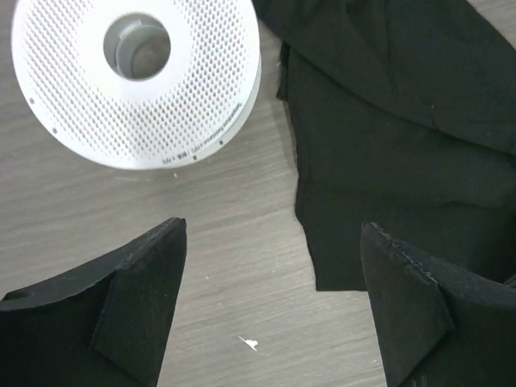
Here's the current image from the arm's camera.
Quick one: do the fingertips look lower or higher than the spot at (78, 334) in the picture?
In the picture, the fingertips appear higher than the spot at (78, 334).
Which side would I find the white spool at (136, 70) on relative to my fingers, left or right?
Left, I think.
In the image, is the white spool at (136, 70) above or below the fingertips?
The white spool at (136, 70) appears above the fingertips in the image.
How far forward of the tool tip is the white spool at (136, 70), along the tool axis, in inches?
Around 9.3 inches forward.
